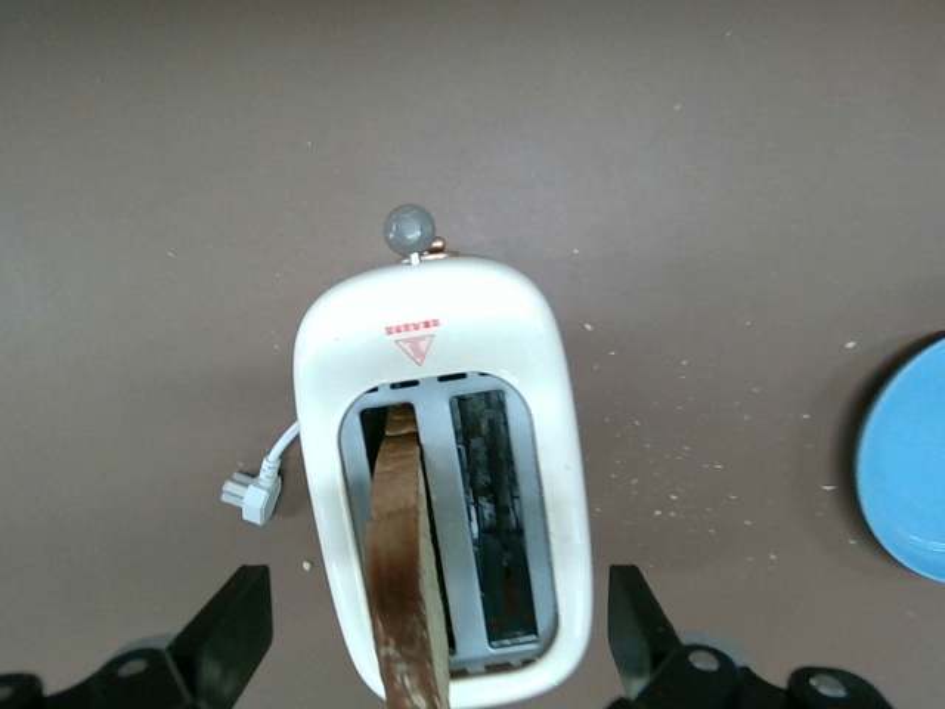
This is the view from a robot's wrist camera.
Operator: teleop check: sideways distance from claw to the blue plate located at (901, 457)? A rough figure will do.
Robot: 33 cm to the right
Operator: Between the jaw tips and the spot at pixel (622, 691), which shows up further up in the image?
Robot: the jaw tips
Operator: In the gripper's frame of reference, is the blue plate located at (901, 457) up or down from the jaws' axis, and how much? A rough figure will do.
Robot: 3 cm down
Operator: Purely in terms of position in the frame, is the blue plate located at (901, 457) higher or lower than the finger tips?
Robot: higher
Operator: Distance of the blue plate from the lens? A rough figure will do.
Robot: 43 cm
